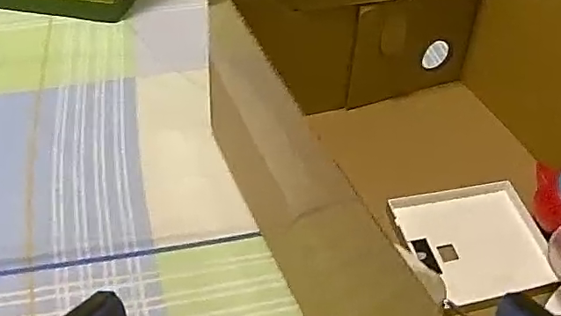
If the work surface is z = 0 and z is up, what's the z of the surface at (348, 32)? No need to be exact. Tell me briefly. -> Measured up from the work surface, the surface at (348, 32) is at 3 inches.
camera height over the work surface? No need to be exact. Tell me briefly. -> The lens's height over the work surface is 12 inches.
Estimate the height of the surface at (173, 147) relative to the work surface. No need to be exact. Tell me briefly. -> Measured up from the work surface, the surface at (173, 147) is at 0 inches.
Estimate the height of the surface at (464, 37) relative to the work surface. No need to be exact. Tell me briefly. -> The surface at (464, 37) is 2 inches above the work surface.
